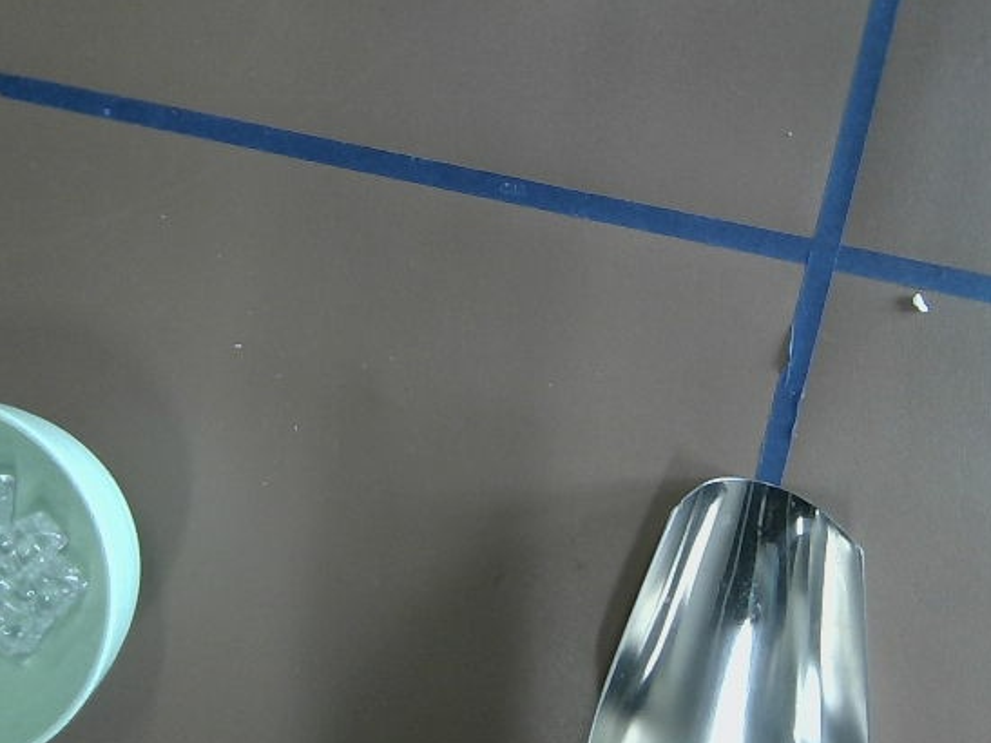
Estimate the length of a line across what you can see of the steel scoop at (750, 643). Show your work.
Real span ≈ 9.1 cm
Opposite edges: (620, 643), (865, 643)
Apparent span = 865 - 620 = 245 px
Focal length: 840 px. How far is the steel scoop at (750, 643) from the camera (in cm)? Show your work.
Distance from the camera = focal length * real span / apparent span = 840 * 9.1 / 245 = 31.2 cm
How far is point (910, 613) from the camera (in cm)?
32.1
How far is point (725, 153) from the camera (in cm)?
31.8
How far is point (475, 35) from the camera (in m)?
0.324
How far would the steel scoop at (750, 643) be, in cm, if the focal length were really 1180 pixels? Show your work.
Distance from the camera = focal length * real span / apparent span = 1180 * 9.1 / 245 = 43.8 cm
